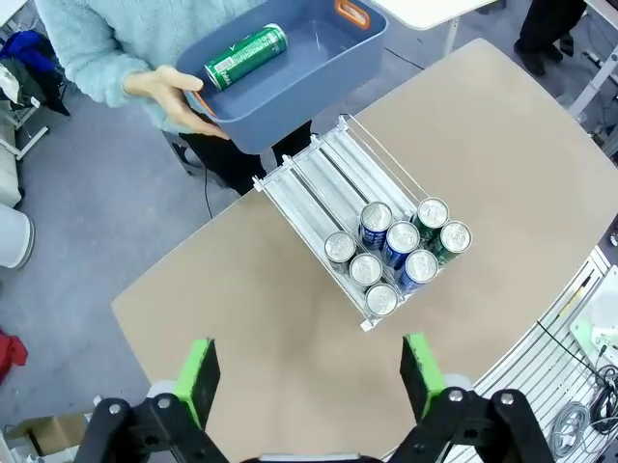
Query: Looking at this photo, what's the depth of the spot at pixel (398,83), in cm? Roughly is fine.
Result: 182
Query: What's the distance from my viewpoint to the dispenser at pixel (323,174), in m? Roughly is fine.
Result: 0.72
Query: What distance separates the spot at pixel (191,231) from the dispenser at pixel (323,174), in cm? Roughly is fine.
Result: 116
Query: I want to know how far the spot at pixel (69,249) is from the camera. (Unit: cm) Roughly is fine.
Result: 171
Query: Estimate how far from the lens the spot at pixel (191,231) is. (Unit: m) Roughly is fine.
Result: 1.68
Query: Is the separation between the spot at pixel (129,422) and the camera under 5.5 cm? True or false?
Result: False
